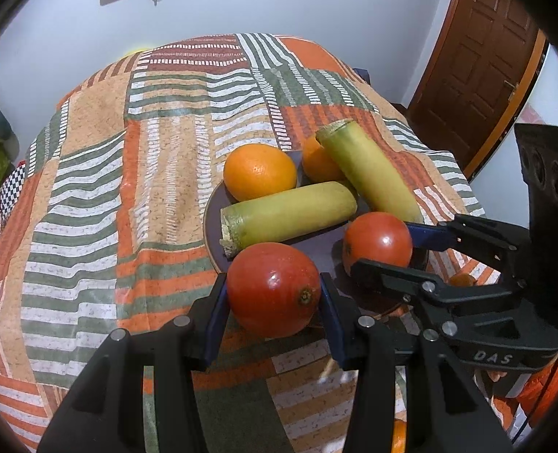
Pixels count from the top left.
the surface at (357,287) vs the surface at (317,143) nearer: The surface at (357,287).
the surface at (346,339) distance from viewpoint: 71 mm.
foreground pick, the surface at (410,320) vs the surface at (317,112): The surface at (410,320).
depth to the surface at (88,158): 200 mm.
